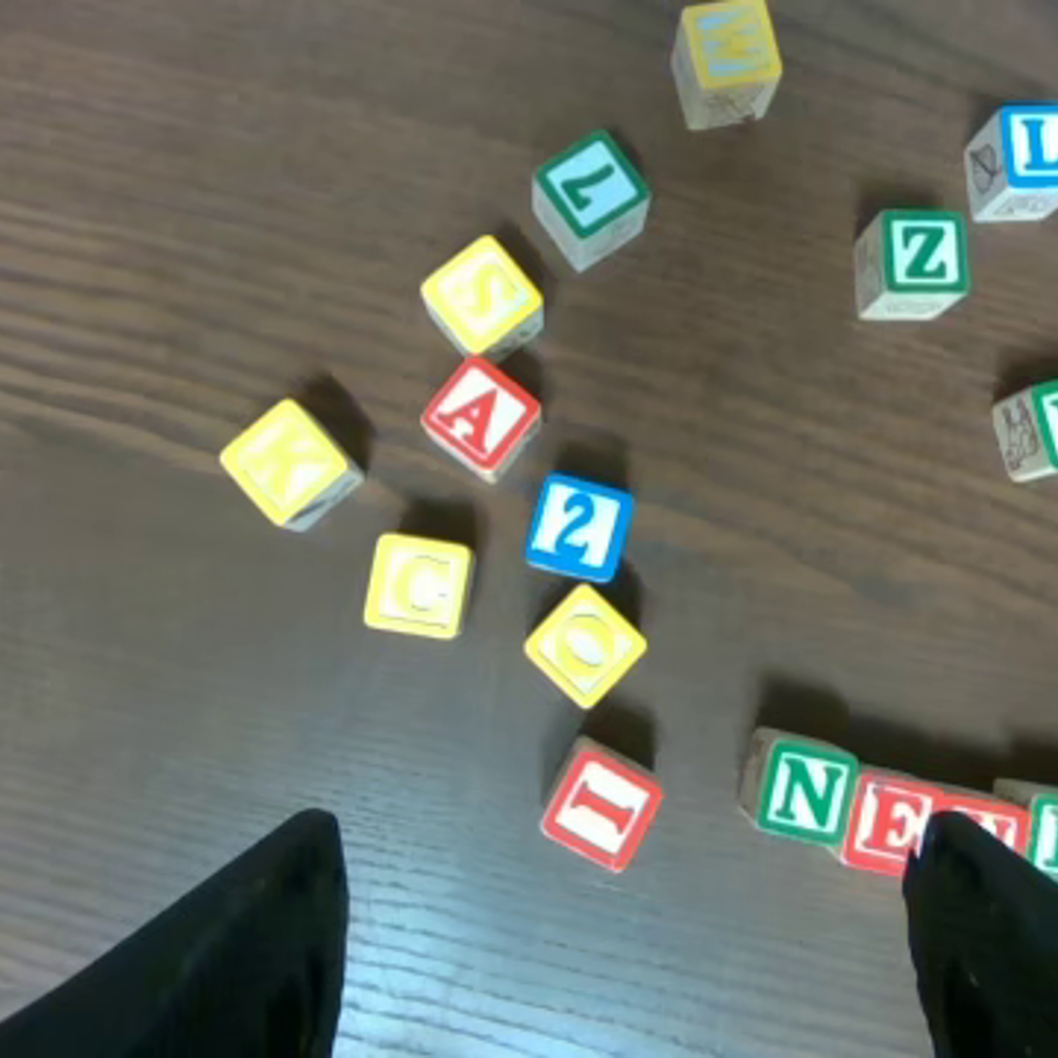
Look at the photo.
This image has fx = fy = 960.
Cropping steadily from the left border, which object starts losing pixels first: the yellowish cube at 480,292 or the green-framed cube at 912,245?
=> the yellowish cube
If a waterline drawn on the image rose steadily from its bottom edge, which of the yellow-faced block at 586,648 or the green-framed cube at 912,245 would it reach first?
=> the yellow-faced block
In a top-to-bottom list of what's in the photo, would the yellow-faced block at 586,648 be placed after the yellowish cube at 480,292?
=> yes
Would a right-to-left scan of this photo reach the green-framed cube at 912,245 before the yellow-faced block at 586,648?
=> yes
